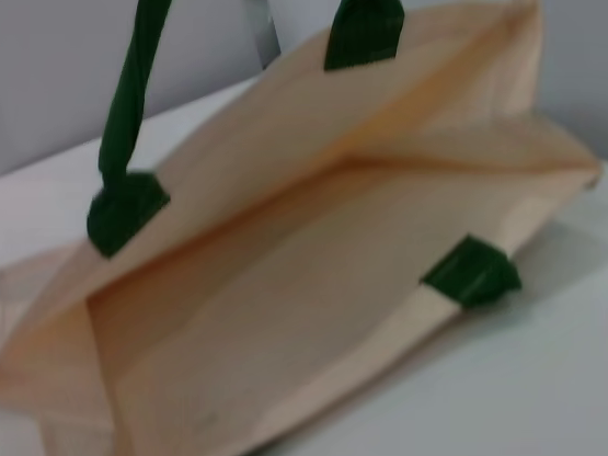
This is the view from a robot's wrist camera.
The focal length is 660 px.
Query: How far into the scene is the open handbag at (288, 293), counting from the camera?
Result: 0.416 metres
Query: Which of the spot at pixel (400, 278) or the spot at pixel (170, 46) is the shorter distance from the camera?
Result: the spot at pixel (400, 278)
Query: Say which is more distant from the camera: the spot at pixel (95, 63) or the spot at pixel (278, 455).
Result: the spot at pixel (95, 63)
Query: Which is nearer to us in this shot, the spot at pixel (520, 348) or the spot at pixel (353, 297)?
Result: the spot at pixel (520, 348)
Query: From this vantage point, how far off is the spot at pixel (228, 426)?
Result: 0.340 metres
